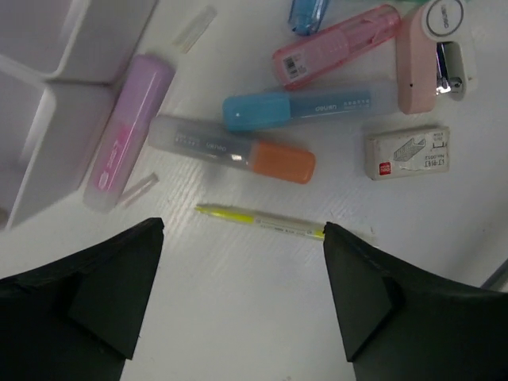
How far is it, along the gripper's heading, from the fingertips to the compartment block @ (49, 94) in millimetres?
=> Around 49mm.
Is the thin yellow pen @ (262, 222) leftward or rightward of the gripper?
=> Right.
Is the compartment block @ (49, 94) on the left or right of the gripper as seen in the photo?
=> Left.
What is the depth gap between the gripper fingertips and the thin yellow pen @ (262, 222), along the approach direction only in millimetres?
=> Around 54mm.
